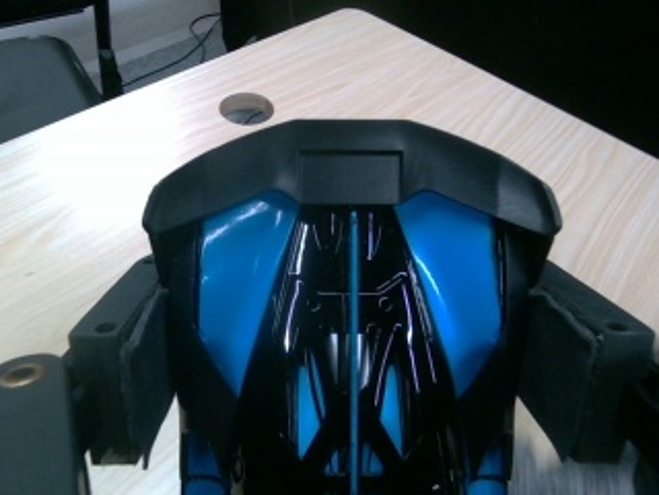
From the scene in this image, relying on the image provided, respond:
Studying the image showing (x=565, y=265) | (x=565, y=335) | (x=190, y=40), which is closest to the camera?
(x=565, y=335)

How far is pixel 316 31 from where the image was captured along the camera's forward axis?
50.5cm

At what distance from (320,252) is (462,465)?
0.141 ft

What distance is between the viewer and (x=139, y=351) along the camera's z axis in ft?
0.215

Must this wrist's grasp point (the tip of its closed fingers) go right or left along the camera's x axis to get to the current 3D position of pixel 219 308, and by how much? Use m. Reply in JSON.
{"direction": "left", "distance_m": 0.019}

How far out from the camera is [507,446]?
0.077 metres

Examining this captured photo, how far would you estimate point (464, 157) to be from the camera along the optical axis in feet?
0.244

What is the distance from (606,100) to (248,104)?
493 mm

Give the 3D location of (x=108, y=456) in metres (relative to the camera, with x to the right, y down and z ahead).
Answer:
(-0.035, 0.033, 0.068)

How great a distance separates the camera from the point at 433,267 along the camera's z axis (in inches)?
2.84

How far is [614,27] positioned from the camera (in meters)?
0.580

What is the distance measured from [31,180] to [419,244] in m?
0.343

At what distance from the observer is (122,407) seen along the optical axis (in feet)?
0.209

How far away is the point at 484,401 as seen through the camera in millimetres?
75

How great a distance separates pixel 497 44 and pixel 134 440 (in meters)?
0.766

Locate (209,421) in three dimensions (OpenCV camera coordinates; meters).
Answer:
(-0.020, 0.029, 0.073)

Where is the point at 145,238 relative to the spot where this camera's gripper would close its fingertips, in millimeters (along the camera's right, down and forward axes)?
(-128, -14, 185)

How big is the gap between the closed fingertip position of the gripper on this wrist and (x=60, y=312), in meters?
0.218

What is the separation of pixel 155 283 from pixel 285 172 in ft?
0.100

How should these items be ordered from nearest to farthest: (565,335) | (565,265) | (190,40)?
(565,335), (565,265), (190,40)

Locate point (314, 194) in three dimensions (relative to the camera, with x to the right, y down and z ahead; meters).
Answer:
(-0.003, -0.008, 0.072)

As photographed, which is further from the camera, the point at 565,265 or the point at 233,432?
the point at 565,265

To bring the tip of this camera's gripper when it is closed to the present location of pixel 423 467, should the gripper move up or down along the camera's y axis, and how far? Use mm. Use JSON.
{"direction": "down", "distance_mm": 29}

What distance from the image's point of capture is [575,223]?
36.8 cm

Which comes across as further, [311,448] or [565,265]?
[565,265]

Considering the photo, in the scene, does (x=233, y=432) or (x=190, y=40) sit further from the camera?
(x=190, y=40)
